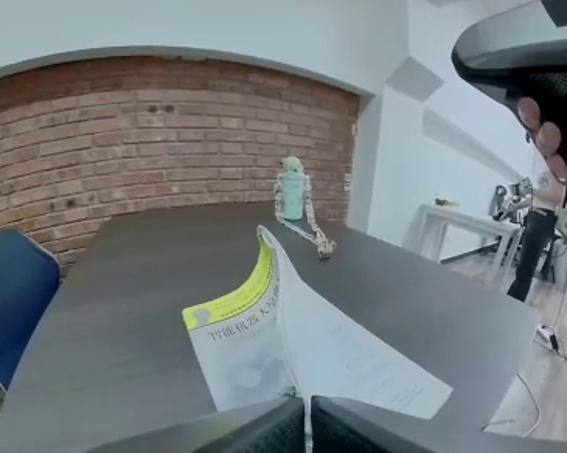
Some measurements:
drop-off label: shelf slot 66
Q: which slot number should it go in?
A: slot 66
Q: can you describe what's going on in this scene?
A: a gripper is reaching over a dark table where a white and yellow book or booklet is lying partly open, with a pale teal bottle further back. there's a brick wall behind the table, and a hand is holding a grey and black device at the upper right. another part of the room with a white table shows in the background on the right.
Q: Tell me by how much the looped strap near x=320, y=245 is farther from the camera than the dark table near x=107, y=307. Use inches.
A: about 8.4 inches
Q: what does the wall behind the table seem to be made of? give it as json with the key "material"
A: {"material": "brick"}
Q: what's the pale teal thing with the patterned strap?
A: it looks like a bottle with a carrying strap.
